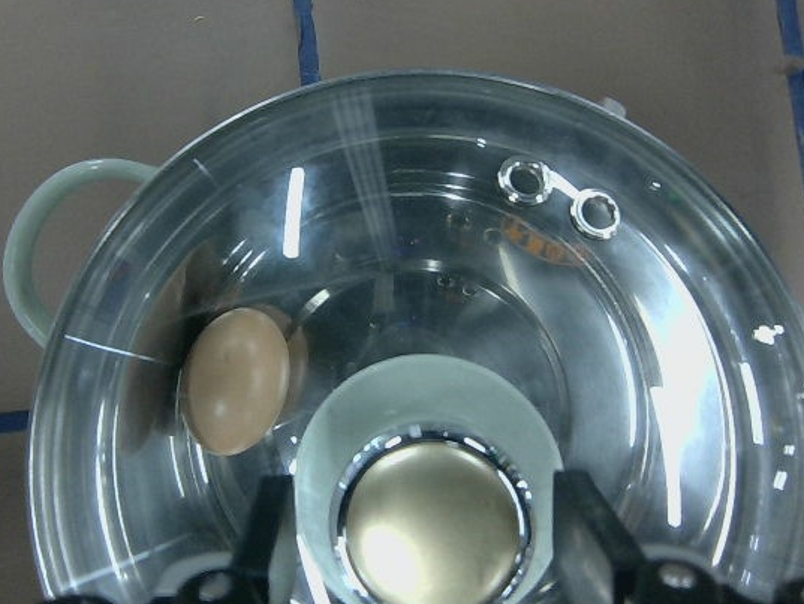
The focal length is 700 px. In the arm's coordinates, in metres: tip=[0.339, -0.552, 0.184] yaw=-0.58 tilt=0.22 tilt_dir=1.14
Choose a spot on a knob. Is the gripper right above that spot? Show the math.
Knob: at (434, 528)
Where the gripper would land: (421, 507)
Error right in the image ≈ 0.003 m
Error up in the image ≈ -0.003 m
Image right, in the arm's axes = (cos(yaw), sin(yaw)) = (cos(-0.58), sin(-0.58)) = (0.836, -0.548)
Image up, in the arm's axes = (-sin(yaw), cos(yaw)) = (0.548, 0.836)
Move = error right · image right + error up · image up = 0.003 · (0.836, -0.548) + (-0.003) · (0.548, 0.836) = (0.001, -0.004) m
New position = tip + move = (0.339, -0.552) + (0.001, -0.004) = (0.340, -0.556) m
Distance to move = √(0.001² + (-0.004)²) = 0.004 m
Lined up (within 0.02 m)? 0.004 < 0.02, so yes
